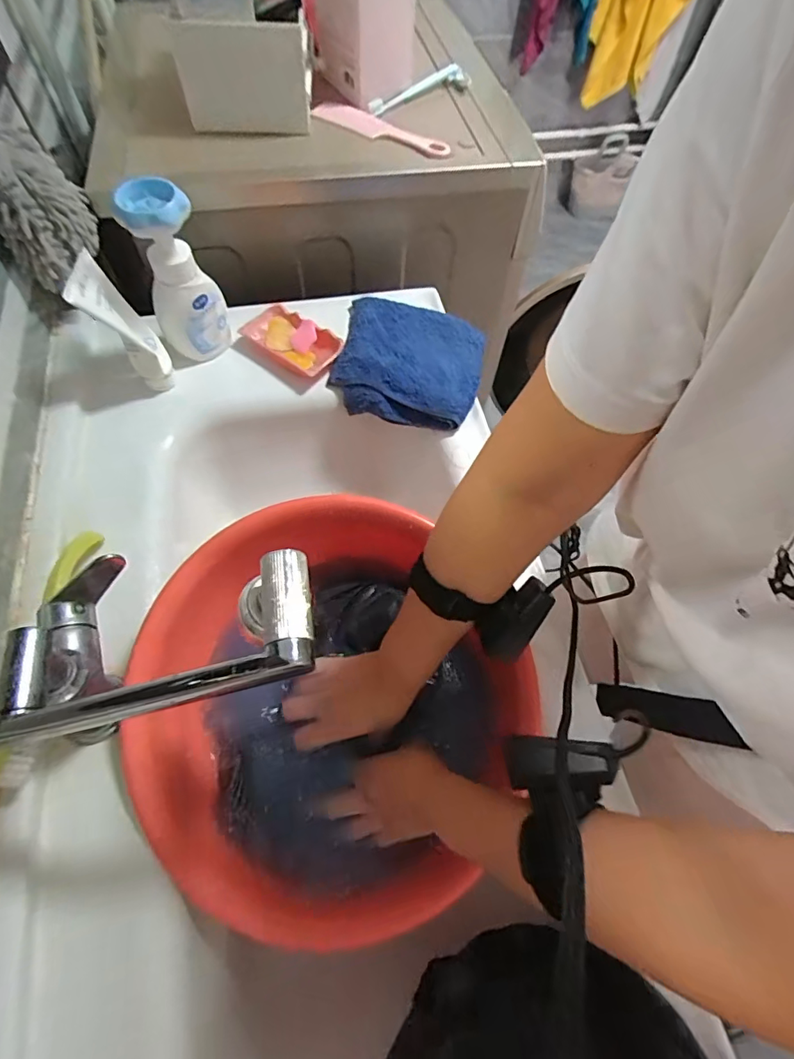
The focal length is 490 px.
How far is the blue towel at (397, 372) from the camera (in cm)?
64.5
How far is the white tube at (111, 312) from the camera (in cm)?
53.8
